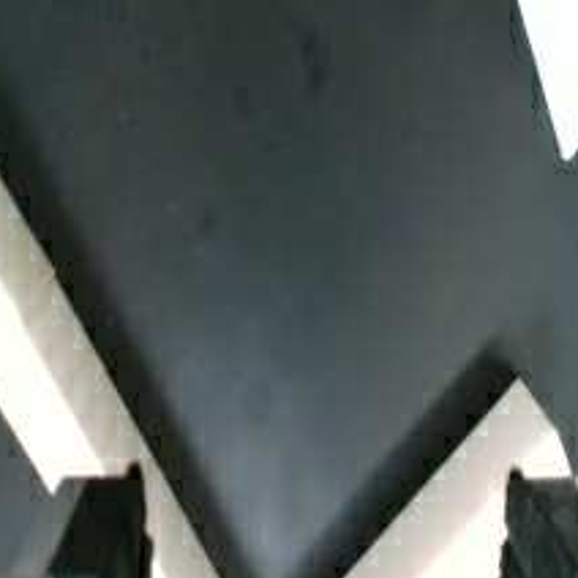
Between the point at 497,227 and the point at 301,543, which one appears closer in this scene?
the point at 497,227

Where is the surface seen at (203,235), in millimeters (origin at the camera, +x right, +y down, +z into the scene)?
(-38, -13, 189)

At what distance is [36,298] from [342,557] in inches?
6.09

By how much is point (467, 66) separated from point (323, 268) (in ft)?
0.254

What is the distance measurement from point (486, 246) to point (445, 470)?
0.064m

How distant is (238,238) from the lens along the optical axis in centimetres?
19.0

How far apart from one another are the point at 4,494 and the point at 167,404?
0.082 m

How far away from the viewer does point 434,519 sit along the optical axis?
0.201 meters

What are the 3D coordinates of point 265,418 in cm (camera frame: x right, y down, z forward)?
(-1.1, 3.5, 20.5)

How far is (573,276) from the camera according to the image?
0.198m

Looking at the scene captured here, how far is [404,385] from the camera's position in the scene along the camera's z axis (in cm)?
20.5

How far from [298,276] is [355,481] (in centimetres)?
6.6

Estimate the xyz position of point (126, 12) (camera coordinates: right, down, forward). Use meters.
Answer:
(-0.064, -0.062, 0.172)

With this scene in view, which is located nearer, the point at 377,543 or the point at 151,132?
the point at 151,132

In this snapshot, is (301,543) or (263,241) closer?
(263,241)

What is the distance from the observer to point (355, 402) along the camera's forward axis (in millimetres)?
205

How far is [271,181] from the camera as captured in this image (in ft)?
0.610

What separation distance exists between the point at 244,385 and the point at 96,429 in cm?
6.2

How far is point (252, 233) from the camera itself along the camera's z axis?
18.9 centimetres

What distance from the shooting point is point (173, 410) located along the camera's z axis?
20.3cm

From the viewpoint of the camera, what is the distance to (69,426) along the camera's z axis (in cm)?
16.9
